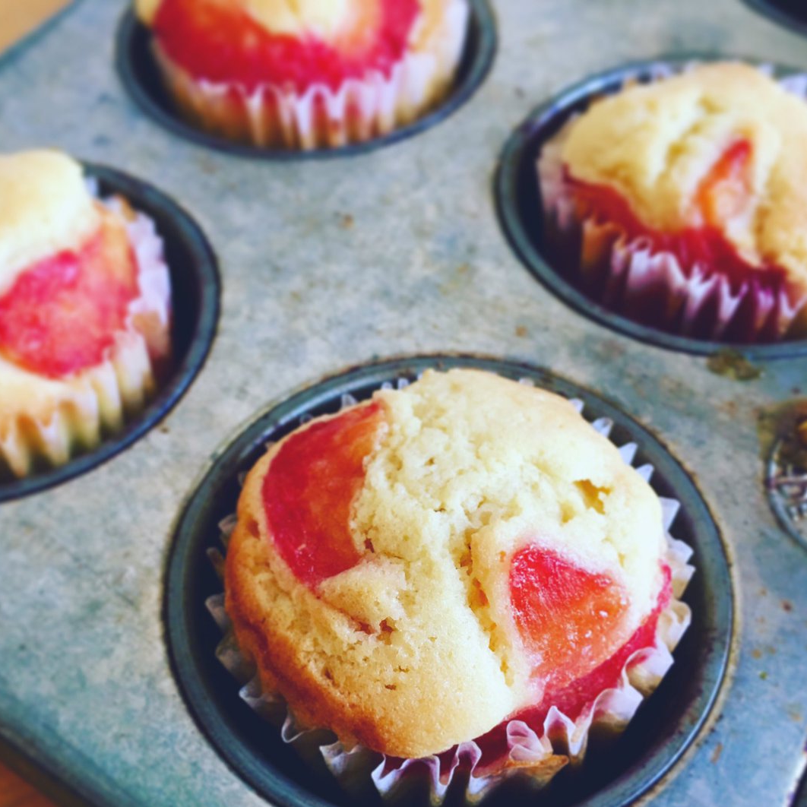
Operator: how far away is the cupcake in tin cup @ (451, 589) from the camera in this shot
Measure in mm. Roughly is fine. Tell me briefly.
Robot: Approximately 181 millimetres.
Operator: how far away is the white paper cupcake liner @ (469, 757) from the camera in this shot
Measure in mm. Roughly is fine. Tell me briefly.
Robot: Approximately 179 millimetres.
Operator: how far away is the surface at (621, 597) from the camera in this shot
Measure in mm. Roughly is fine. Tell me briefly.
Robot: Approximately 182 millimetres.
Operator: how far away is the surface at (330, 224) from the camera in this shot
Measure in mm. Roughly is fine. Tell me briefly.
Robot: Approximately 239 millimetres.
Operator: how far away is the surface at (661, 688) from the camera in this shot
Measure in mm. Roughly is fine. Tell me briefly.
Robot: Approximately 192 millimetres.
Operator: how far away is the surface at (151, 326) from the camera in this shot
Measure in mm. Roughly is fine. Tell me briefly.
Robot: Approximately 227 millimetres.
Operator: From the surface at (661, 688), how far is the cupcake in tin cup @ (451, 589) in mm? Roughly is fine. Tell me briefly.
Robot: roughly 34 millimetres
